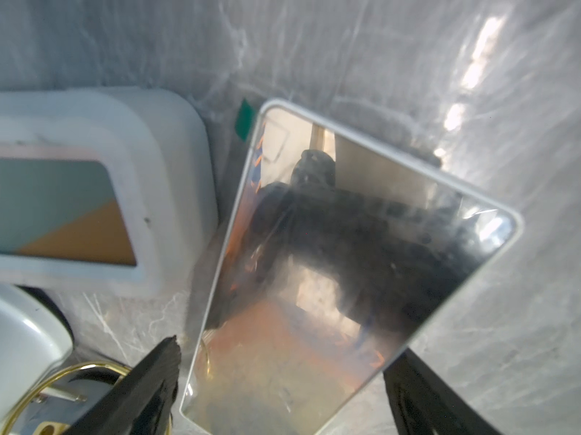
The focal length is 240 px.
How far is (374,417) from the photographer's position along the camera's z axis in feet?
0.473

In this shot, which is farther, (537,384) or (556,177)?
(537,384)

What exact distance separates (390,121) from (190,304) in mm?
111

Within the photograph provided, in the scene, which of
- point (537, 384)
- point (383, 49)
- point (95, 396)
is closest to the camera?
point (383, 49)

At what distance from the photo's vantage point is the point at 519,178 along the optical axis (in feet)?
0.241

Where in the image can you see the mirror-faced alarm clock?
(347,264)

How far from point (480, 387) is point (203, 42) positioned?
0.572ft

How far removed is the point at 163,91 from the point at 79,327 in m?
0.145

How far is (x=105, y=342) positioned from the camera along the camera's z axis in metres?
0.143

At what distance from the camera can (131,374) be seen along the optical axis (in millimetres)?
73

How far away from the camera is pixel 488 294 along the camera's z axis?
9.4 cm

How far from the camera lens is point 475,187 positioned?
0.076 metres

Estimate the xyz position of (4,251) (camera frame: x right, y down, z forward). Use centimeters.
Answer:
(-8.5, 0.9, 6.9)

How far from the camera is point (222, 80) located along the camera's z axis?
0.069 metres

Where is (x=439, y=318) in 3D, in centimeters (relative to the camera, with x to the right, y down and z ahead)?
(6.1, 3.8, 10.3)

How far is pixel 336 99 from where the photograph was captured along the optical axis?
0.069 metres

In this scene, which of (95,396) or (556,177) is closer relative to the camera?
(556,177)

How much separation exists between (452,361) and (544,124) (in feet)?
0.315
